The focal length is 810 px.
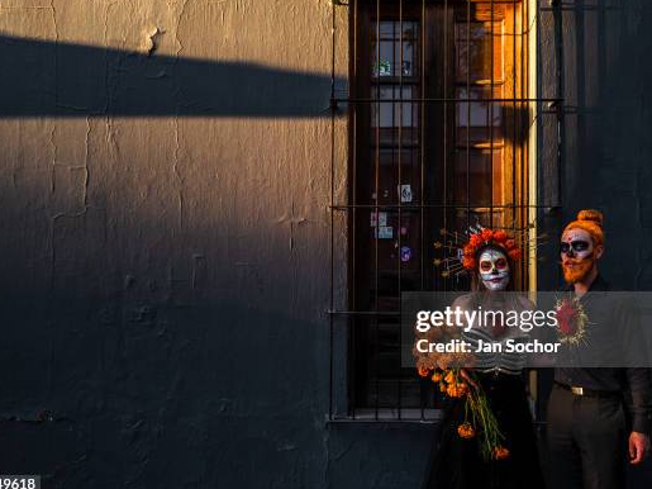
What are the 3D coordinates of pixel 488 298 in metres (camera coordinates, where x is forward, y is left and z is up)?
(3.98, -0.79, -0.26)

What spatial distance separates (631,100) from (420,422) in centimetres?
226

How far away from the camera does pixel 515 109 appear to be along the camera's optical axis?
196 inches

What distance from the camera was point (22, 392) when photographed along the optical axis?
4866mm

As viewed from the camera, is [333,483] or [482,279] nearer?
[482,279]

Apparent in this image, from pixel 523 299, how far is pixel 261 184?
1717mm

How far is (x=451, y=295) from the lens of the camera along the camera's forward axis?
193 inches

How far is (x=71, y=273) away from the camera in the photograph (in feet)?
16.0

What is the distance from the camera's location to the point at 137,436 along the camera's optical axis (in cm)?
485

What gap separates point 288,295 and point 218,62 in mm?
1457

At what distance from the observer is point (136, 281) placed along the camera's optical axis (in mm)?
4872

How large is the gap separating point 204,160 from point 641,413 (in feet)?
9.10

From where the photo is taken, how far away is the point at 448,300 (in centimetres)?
491

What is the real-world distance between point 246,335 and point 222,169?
1000 mm

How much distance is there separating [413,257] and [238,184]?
1.16m

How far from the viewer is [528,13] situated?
497cm

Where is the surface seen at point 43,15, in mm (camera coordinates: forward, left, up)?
(4908, 1699, 1376)

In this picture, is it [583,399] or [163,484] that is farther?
[163,484]

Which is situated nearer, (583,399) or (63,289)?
(583,399)

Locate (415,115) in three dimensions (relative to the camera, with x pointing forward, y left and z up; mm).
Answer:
(5085, -562, 804)

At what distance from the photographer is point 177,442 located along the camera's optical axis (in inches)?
191
